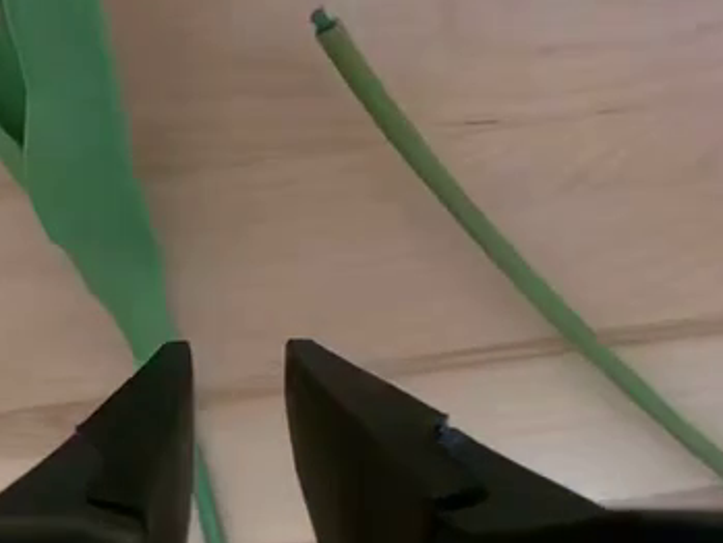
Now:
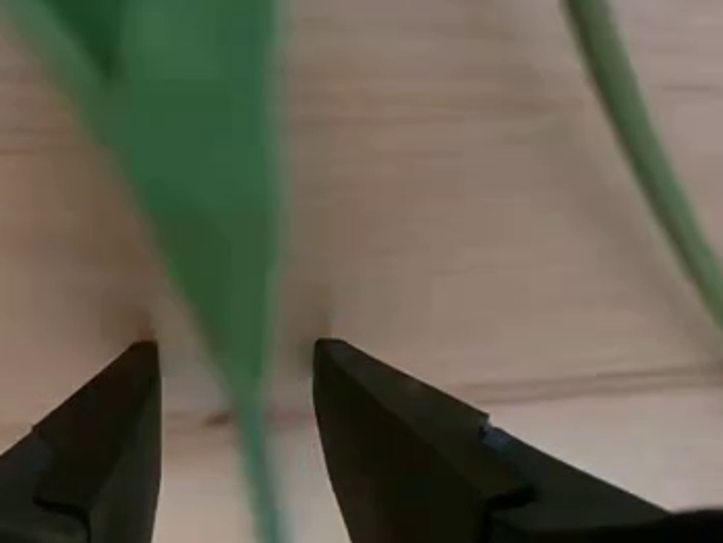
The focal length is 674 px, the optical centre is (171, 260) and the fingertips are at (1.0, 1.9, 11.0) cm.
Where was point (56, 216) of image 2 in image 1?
[9, 247]
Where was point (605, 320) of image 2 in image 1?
[441, 309]
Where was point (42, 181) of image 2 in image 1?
out of view
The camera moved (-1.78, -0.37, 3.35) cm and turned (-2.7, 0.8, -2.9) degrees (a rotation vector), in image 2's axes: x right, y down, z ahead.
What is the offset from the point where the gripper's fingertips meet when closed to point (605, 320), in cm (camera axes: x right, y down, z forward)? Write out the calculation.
In image 1: (441, 309)
Lens distortion: small
Without the rotation = (441, 309) rotated by (2.7, -0.8, 2.9) degrees = (427, 290)
Disparity in x = 427 - 605 = -178 px
Pixels from centre = 427 - 171 = 256 px
Depth = (focal length * move right - pixels from centre * move ahead) / disparity = (674 * (-1.78) - 256 * 3.35) / (-178) = (-1199.72 - 857.6) / (-178) = -2057.32 / (-178) = 11.6 cm
Right of the camera = (x - centre x) * depth / focal length = (605 - 171) * 11.6 / 674 = 7.5 cm
Down from the camera = (y - centre y) * depth / focal length = (320 - 260) * 11.6 / 674 = 1.0 cm
From the fingertips = (right, down, depth) - fingertips = (7.5, 1.0, 11.6) - (1.0, 1.9, 11.0) = (6.5, -0.9, 0.6) cm
Between the fingers? no
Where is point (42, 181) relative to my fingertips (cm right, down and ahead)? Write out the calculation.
In image 1: out of view, so can't triangulate
Depth ~ 9.9 cm
Right of the camera = (x - centre x) * depth / focal length = (42 - 171) * 9.9 / 674 = -1.9 cm
Down from the camera = (y - centre y) * depth / focal length = (181 - 260) * 9.9 / 674 = -1.2 cm
From the fingertips = (right, down, depth) - fingertips = (-1.9, -1.2, 9.9) - (1.0, 1.9, 11.0) = (-2.9, -3.1, -1.1) cm
Between the fingers? no
